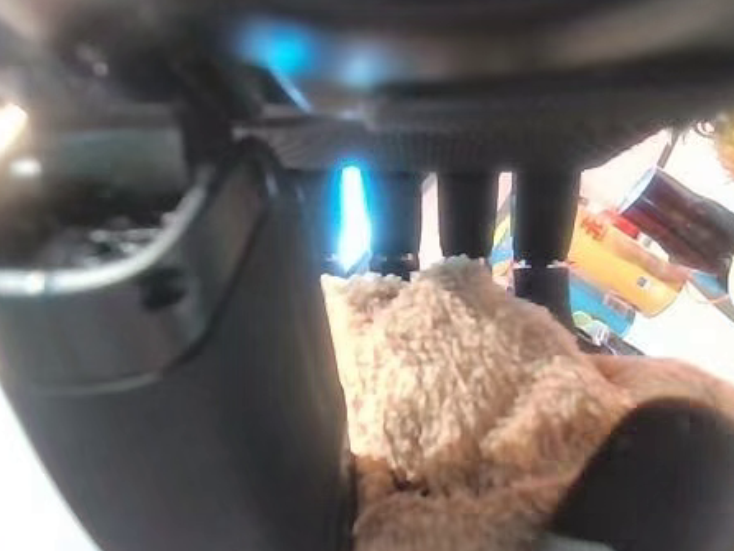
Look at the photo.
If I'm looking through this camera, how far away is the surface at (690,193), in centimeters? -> 43.9 centimeters
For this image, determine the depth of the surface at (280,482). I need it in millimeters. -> 65 millimeters
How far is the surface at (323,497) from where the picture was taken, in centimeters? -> 7.1 centimeters
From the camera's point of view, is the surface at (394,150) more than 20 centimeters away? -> no
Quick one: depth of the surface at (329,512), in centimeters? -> 7.2 centimeters
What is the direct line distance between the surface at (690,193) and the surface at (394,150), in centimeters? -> 47.7 centimeters
